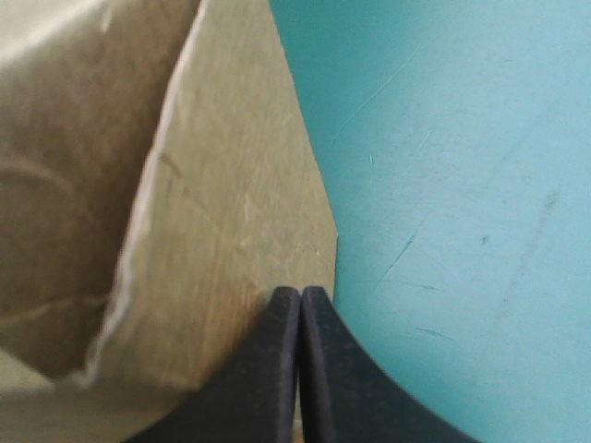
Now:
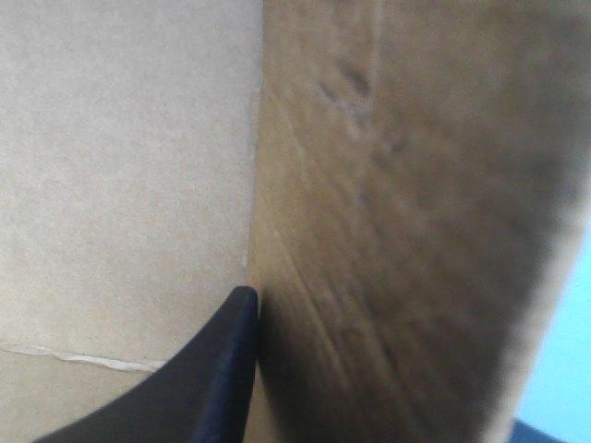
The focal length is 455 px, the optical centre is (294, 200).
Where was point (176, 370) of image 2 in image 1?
on the gripper
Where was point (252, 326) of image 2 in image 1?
on the gripper
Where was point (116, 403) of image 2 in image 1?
on the gripper
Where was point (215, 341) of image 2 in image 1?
on the gripper
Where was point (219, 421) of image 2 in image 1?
on the gripper
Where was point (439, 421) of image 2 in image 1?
on the gripper
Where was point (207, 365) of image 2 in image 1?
on the gripper
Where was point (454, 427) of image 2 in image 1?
on the gripper
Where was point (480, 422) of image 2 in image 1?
on the gripper
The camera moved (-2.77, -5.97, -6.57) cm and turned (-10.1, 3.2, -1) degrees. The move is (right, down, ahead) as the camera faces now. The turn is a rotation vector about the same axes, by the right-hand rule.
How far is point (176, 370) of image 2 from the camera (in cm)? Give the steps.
Match in image 1: it moves with the camera, so can't triangulate
Estimated depth: about 7.9 cm
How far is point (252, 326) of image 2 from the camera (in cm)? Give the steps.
Match in image 1: it moves with the camera, so can't triangulate
Estimated depth: about 10.5 cm
